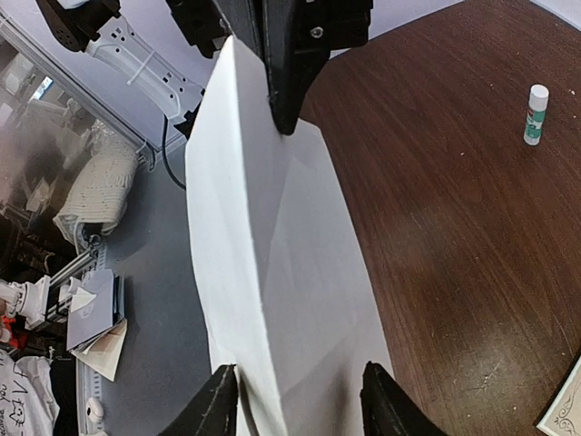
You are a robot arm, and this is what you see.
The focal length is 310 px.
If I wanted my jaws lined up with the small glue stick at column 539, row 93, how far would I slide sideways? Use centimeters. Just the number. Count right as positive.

28.0

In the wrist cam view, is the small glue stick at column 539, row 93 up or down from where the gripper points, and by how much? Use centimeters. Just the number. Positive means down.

-11.4

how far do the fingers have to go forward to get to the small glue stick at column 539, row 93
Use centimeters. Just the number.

23.1

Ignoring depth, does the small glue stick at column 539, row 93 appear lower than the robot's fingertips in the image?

no

